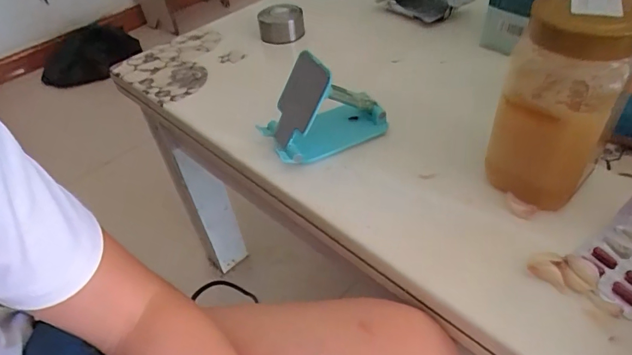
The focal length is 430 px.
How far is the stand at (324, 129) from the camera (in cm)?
42.2
